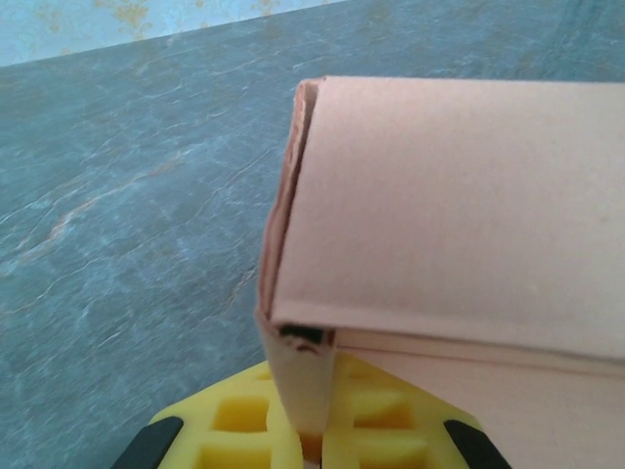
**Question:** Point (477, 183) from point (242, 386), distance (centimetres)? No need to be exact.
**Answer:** About 6 centimeters

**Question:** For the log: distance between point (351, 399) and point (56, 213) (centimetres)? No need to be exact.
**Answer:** About 20 centimeters

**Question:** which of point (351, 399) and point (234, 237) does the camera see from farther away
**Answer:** Point (234, 237)

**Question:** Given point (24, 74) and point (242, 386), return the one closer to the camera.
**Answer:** Point (242, 386)

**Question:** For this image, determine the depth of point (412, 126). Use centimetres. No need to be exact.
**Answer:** About 5 centimeters

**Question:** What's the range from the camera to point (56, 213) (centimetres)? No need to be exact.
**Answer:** About 20 centimeters

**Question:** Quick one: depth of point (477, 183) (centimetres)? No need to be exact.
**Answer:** About 4 centimeters

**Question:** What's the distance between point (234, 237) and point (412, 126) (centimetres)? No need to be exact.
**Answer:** About 14 centimeters

